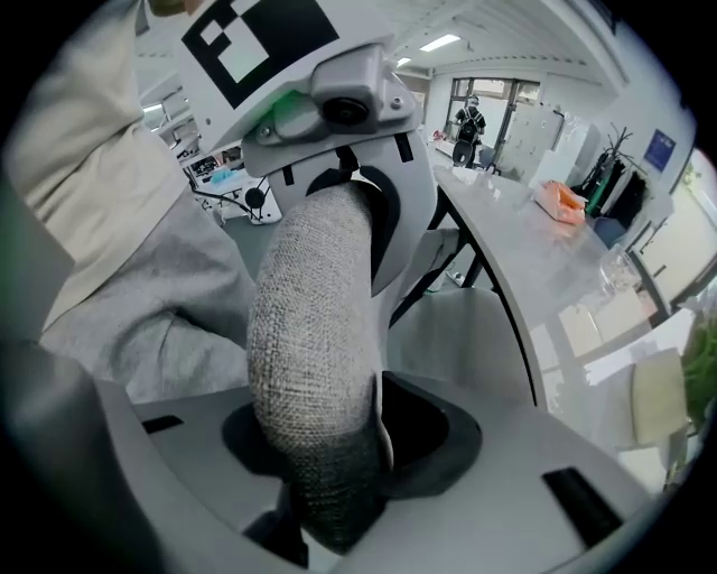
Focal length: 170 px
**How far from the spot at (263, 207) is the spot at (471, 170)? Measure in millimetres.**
1453

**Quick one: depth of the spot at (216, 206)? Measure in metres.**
1.274

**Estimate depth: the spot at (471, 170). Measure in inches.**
10.8

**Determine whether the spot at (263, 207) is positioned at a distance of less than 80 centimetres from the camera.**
No

